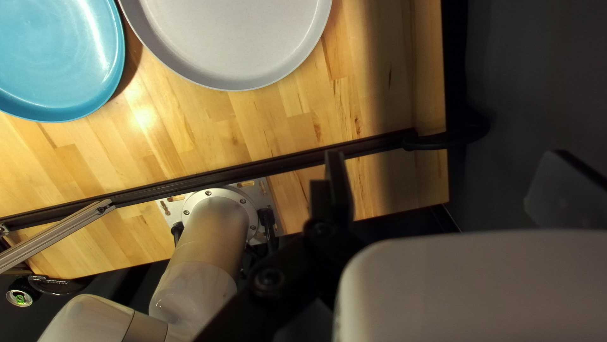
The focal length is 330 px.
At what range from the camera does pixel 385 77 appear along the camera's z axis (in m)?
0.461

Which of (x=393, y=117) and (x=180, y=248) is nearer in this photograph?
(x=180, y=248)

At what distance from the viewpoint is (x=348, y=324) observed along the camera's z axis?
6.5 centimetres

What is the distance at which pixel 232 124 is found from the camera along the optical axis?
19.32 inches

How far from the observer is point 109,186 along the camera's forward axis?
539mm

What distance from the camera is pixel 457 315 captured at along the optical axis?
2.42 inches

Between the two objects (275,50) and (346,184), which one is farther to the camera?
(275,50)

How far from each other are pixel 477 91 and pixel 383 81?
19.0cm

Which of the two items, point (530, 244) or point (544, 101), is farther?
point (544, 101)

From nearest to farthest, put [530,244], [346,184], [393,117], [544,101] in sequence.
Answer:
[530,244]
[346,184]
[544,101]
[393,117]

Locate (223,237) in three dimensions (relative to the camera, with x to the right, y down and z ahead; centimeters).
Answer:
(-10.3, 9.1, 45.2)

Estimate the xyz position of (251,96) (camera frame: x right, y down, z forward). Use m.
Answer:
(-0.069, -0.103, 0.471)

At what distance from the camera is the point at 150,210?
56.4 centimetres

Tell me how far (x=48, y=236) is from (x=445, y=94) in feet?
1.960

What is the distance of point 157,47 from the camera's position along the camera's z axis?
1.385 ft

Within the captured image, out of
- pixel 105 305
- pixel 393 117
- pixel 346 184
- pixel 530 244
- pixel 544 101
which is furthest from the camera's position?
pixel 393 117

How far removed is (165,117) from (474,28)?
485mm

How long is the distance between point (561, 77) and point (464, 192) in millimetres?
336

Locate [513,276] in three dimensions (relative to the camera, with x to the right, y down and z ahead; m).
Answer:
(0.043, 0.022, 0.068)

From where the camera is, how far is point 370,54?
0.446m

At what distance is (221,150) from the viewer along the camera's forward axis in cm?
51.2

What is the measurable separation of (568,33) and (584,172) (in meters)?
0.323

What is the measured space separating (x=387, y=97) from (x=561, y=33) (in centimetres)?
20.0
